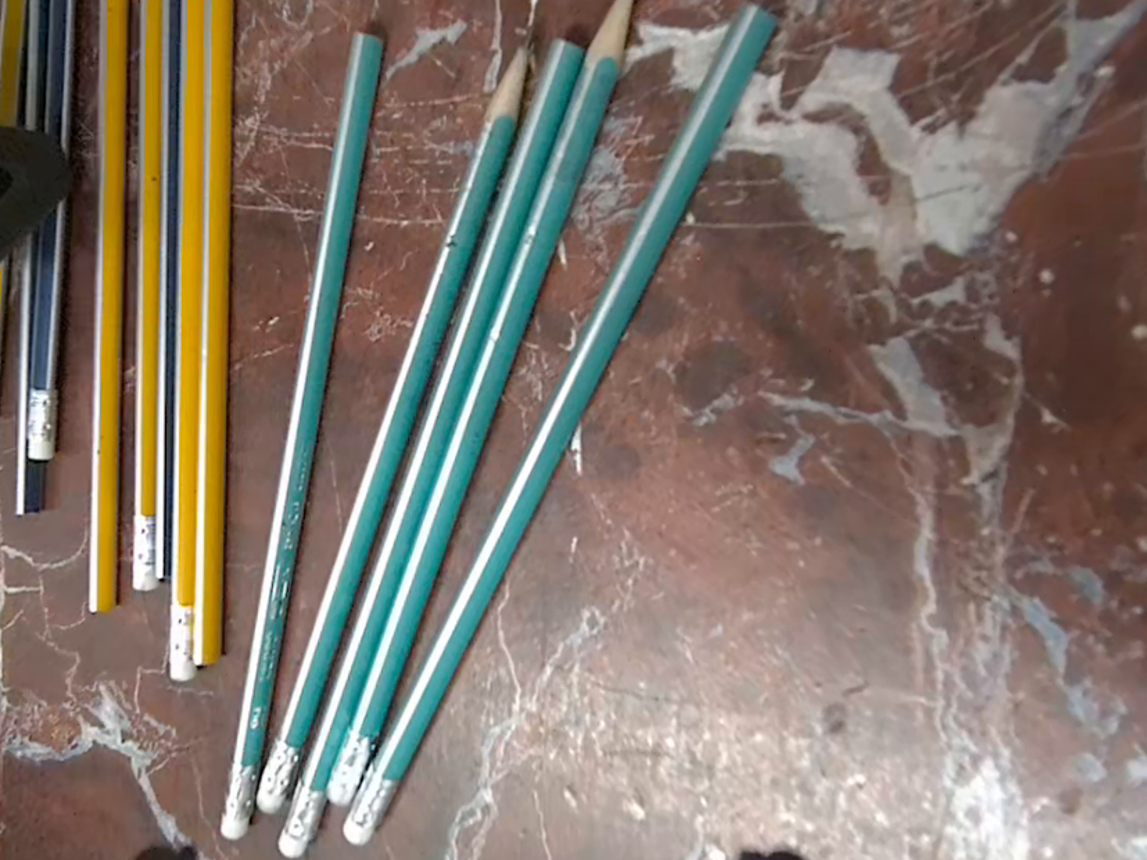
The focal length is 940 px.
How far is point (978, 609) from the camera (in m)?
0.156
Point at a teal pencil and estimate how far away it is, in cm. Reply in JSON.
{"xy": [746, 38], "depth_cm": 16.6}
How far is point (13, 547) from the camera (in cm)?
29.3
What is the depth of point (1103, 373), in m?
0.146
